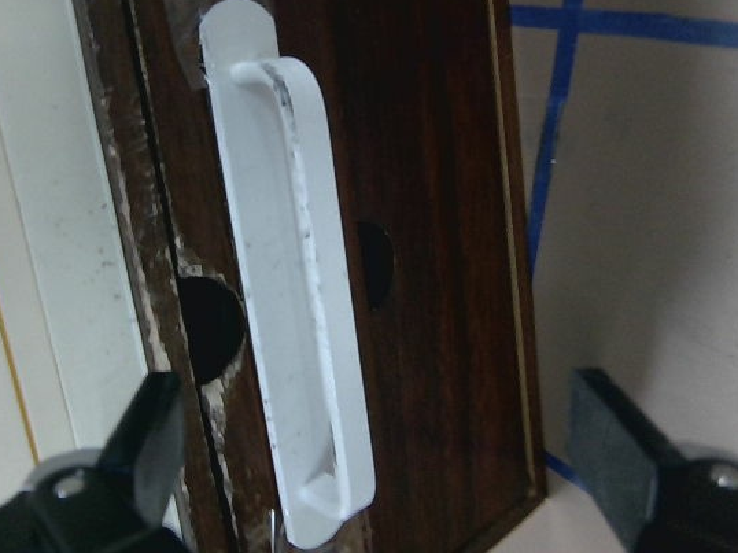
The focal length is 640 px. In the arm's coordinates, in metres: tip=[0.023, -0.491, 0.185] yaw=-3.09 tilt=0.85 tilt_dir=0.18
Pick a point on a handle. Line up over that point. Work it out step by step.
Handle: at (268, 106)
Going straight down, the gripper lands at: (681, 223)
Gap right in the image ≈ -0.077 m
Gap up in the image ≈ 0.057 m
Image right, in the arm's axes = (cos(yaw), sin(yaw)) = (cos(-3.09), sin(-3.09)) = (-0.999, -0.052)
Image up, in the arm's axes = (-sin(yaw), cos(yaw)) = (0.052, -0.999)
Move = gap right · image right + gap up · image up = -0.077 · (-0.999, -0.052) + 0.057 · (0.052, -0.999) = (0.080, -0.053) m
Target = tip + move = (0.023, -0.491) + (0.080, -0.053) = (0.103, -0.544) m
Length of the move = √(0.080² + (-0.053)²) = 0.096 m
Lined up before the move (within 0.02 m)? 0.096 ≥ 0.02, so no
